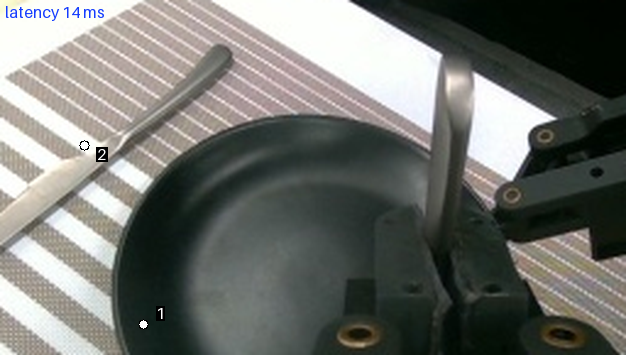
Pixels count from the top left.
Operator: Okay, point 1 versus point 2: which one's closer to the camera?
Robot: point 1
